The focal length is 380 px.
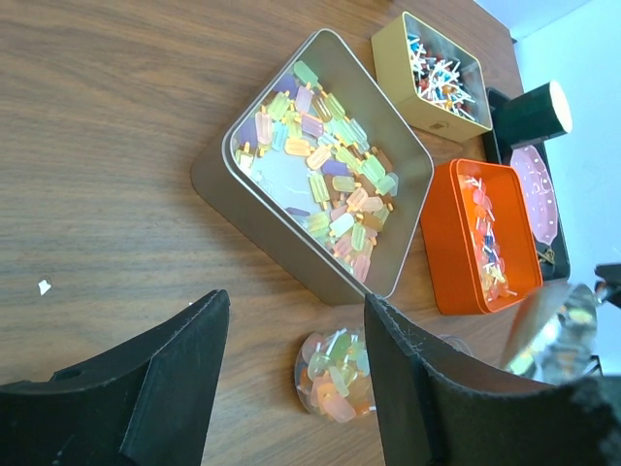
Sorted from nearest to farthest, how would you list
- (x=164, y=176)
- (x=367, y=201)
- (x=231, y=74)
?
1. (x=164, y=176)
2. (x=231, y=74)
3. (x=367, y=201)

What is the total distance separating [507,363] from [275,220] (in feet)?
0.571

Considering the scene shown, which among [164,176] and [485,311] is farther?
[485,311]

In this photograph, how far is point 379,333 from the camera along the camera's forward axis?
11.2cm

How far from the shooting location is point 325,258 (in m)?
0.287

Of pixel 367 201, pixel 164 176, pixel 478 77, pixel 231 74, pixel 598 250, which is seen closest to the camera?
pixel 164 176

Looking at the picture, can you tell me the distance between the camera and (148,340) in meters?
0.092

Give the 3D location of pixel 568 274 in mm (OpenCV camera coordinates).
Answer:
(480, 73, 715)

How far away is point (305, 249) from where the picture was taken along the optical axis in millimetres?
285

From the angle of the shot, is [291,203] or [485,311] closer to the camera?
[291,203]

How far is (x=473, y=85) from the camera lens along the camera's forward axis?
571 mm

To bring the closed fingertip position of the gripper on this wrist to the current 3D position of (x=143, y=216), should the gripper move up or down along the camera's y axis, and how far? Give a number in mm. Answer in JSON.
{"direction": "up", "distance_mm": 38}

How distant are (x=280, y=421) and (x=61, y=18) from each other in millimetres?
325

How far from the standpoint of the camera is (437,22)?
0.612 meters

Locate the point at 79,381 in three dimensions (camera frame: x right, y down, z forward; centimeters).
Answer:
(-4.1, 2.5, 6.4)

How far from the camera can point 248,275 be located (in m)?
0.301

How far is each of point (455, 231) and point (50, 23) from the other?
0.407 metres

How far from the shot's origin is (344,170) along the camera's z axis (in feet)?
1.257

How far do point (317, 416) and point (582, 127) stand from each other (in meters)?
0.836

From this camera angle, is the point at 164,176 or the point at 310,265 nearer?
the point at 164,176

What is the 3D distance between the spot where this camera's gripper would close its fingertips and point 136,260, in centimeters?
15.0

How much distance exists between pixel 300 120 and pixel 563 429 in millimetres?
348

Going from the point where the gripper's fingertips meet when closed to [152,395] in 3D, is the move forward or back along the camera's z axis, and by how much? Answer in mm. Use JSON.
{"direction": "back", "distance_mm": 71}

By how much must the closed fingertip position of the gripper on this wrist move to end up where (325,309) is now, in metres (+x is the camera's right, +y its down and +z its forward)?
(0.016, 0.042, 0.197)

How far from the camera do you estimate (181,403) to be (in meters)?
0.095

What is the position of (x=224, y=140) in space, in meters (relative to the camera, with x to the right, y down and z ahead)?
(-0.061, -0.063, 0.249)

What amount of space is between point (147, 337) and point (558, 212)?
84.3 centimetres
